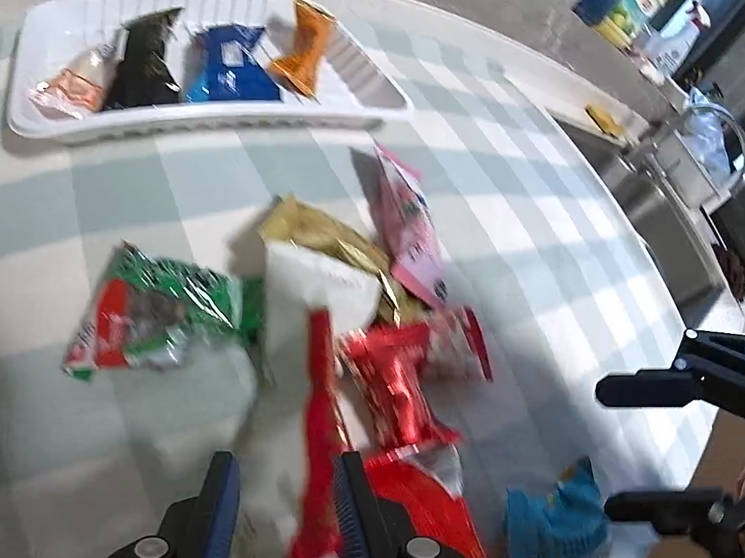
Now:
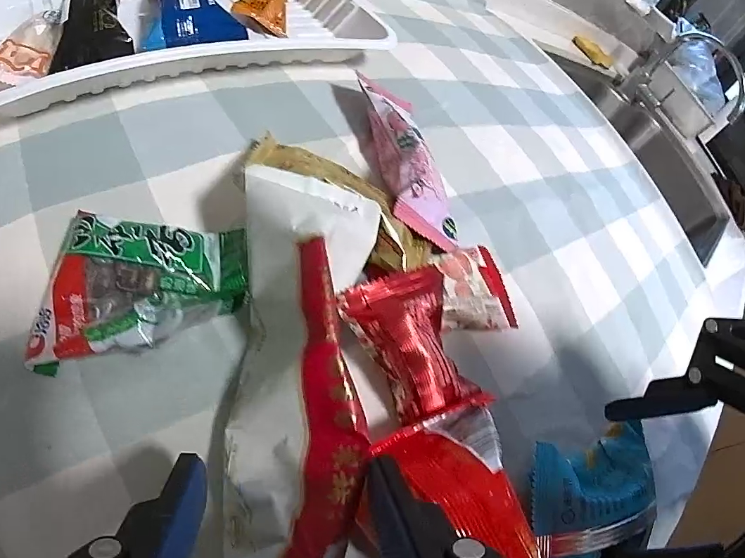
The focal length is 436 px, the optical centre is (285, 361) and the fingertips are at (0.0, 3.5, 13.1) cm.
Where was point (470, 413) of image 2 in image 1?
[439, 448]
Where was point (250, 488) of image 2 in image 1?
[255, 512]
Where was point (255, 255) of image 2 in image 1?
[270, 318]
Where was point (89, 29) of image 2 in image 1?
[141, 73]
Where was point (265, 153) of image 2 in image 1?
[286, 212]
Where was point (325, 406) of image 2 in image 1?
[322, 448]
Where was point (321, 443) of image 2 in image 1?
[317, 477]
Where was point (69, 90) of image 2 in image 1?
[119, 127]
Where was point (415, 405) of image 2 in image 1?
[395, 437]
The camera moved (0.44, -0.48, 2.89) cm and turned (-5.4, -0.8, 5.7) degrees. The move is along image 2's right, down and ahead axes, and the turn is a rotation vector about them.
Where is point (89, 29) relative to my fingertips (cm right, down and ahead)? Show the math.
Same point in image 1: (141, 73)
Lens distortion: too large to triangulate
Depth ≈ 17.3 cm
Right of the camera ≈ -11.0 cm
Down from the camera ≈ -18.6 cm
Offset = (right, down, depth) - fingertips = (-11.0, -18.6, 17.3) - (0.0, 3.5, 13.1) = (-11.0, -22.1, 4.2) cm
Would closing now pinch that exact spot? no
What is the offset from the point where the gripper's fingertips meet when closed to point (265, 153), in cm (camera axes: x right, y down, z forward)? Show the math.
Same point in image 1: (286, 212)
Lens distortion: too large to triangulate
Depth ≈ 17.7 cm
Right of the camera ≈ -0.9 cm
Down from the camera ≈ -9.2 cm
Offset = (right, down, depth) - fingertips = (-0.9, -9.2, 17.7) - (0.0, 3.5, 13.1) = (-0.9, -12.7, 4.6) cm
Would closing now pinch that exact spot? no
